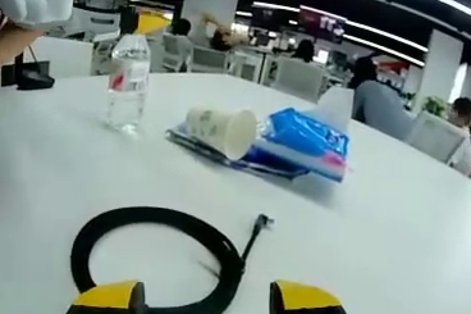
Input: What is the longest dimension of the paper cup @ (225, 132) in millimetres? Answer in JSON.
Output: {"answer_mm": 98}
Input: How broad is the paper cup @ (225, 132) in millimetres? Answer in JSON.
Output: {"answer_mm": 56}
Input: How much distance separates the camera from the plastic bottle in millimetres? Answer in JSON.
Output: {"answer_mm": 374}
